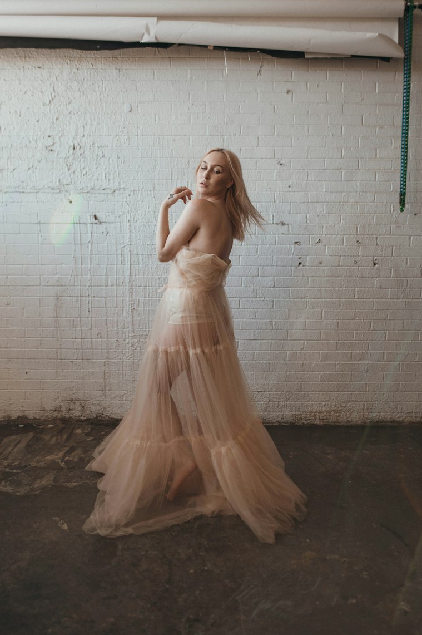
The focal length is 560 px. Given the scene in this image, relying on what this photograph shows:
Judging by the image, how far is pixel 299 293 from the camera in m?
4.16

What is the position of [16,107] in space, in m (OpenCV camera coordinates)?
(-1.40, -1.52, 3.97)

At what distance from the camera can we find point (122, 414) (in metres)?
4.30

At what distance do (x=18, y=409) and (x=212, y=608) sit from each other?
2519 millimetres

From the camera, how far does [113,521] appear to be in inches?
113

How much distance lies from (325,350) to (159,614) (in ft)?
7.93

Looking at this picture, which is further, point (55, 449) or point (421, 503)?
point (55, 449)

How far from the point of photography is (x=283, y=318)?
165 inches

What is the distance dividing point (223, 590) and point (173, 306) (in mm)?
1361

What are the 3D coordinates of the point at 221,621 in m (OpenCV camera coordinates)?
(0.04, 1.18, 2.25)

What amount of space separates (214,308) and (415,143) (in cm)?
212

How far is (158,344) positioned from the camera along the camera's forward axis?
3.05 meters

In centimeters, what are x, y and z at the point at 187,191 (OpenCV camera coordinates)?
(-13, -72, 316)

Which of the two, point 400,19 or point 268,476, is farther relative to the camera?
point 400,19

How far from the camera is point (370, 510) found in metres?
3.09

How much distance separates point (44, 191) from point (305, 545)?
2924mm

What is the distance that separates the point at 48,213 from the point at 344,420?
2.71m

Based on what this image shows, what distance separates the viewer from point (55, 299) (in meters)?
4.19

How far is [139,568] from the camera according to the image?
2.56 meters

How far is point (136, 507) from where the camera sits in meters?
2.95

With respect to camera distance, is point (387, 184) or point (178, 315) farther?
point (387, 184)
